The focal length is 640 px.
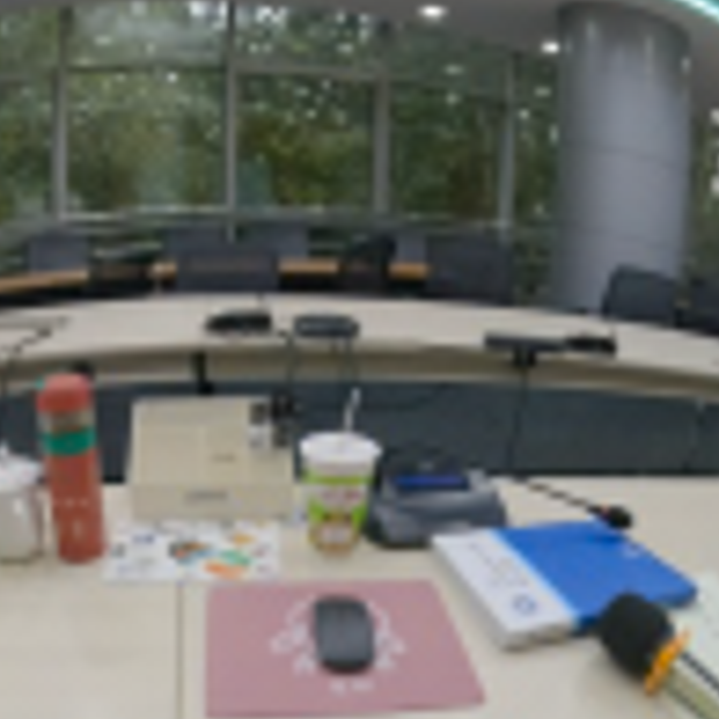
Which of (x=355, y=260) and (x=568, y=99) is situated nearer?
(x=355, y=260)

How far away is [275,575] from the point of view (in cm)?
70.1

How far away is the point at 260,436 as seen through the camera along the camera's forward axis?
0.886 m

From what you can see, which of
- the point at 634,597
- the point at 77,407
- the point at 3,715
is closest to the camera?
the point at 3,715

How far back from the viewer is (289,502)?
2.757ft

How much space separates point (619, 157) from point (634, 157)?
0.102 m

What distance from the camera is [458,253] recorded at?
3.826 metres

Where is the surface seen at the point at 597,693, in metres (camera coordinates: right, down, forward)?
(0.244, 0.308, 0.538)

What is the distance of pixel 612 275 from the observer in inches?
149.50

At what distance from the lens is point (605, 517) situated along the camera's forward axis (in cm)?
80.9

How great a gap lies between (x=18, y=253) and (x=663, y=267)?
487.5 centimetres

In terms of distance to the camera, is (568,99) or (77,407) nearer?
(77,407)

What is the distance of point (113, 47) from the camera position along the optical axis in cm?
464.2

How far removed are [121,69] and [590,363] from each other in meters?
4.494

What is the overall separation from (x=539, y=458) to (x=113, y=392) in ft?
5.468

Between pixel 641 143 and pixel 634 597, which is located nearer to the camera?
pixel 634 597

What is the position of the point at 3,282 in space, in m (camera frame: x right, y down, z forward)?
(-2.090, -0.589, 3.461)

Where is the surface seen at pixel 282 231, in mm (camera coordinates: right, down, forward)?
(-602, -1082, 5223)

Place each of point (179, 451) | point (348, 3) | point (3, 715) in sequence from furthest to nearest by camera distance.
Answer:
1. point (348, 3)
2. point (179, 451)
3. point (3, 715)

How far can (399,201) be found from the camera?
5.792m

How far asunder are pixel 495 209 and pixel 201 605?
588.7 cm

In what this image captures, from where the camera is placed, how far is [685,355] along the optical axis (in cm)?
250.7

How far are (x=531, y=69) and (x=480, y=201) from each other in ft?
5.121
